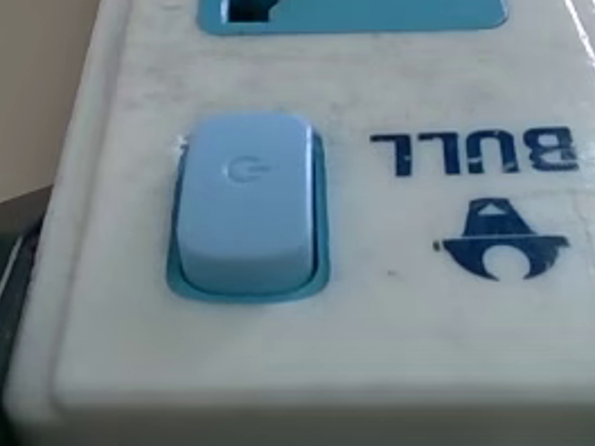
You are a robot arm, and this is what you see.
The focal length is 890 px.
**If the power strip tows the pale blue switch behind it, which way is the pair heading in the image, right or left?**
right

**Listing the power strip and the pale blue switch by position from left to right, someone accidentally reversed the order. Which ended up last, the pale blue switch or the power strip?**
the pale blue switch

